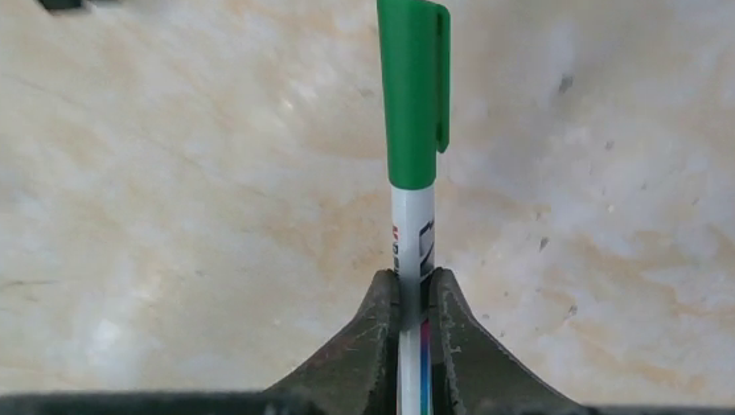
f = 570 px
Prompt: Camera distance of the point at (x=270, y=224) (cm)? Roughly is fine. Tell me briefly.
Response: It's 22cm away.

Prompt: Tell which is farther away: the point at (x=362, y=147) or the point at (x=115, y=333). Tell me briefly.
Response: the point at (x=115, y=333)

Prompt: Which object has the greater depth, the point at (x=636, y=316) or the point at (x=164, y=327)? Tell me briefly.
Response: I think the point at (x=164, y=327).

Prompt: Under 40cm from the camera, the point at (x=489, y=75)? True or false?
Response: true

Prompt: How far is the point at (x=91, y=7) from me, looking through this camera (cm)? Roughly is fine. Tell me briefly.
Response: About 20cm.

